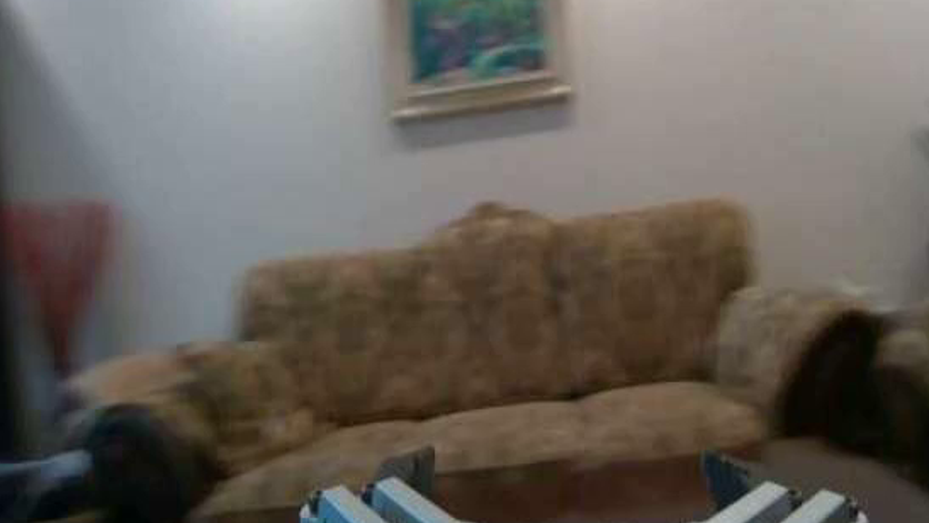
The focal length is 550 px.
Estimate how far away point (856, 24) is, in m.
2.34
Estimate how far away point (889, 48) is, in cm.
234.4
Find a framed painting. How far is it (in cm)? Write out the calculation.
Location: (474, 9)
Edge pixels: (387, 15), (561, 2)
Apparent size = sqrt((561 - 387)**2 + (15 - 2)**2) = 174 px
Actual size ~ 74.9 cm
Distance from the camera = focal length * actual size / apparent size = 550 * 74.9 / 174 = 236.8 cm
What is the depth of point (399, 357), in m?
2.06
